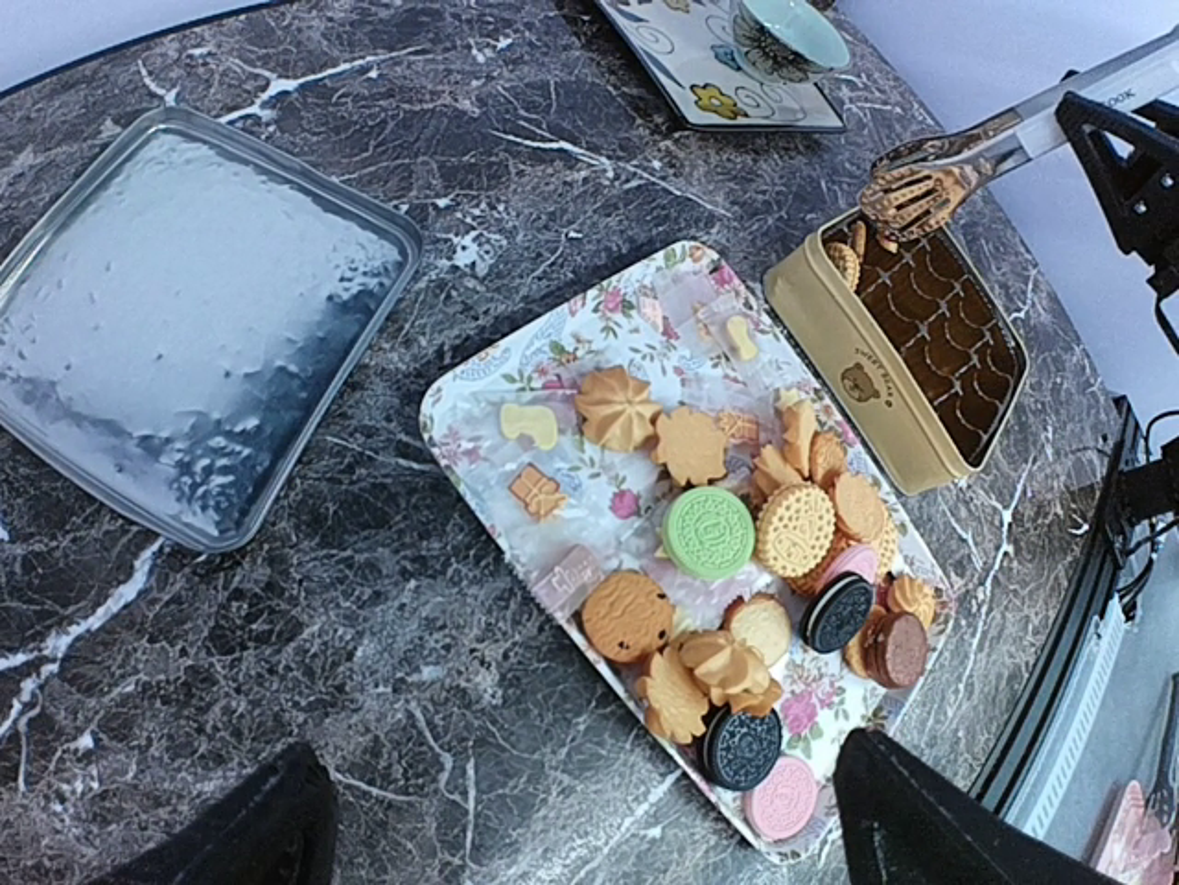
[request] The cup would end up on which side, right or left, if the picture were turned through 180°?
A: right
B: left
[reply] B
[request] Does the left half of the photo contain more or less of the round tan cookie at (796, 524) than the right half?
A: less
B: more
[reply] A
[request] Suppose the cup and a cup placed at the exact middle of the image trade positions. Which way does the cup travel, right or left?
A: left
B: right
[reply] A
